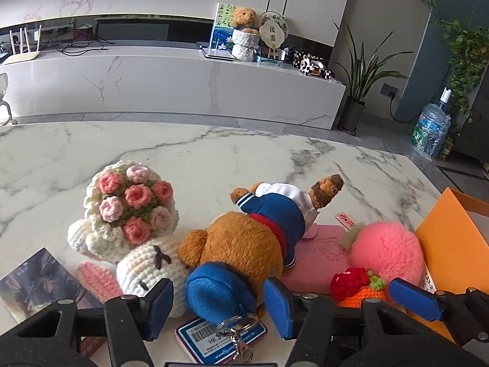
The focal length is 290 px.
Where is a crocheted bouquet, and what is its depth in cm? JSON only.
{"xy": [129, 209], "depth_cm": 18.0}
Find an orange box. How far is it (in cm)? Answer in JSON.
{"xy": [458, 251], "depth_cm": 18.4}
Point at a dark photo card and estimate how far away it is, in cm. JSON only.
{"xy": [38, 286], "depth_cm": 17.2}
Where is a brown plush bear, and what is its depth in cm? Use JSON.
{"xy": [238, 243], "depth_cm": 17.6}
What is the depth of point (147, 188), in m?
0.18
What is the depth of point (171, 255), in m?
0.18
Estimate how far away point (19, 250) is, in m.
0.21
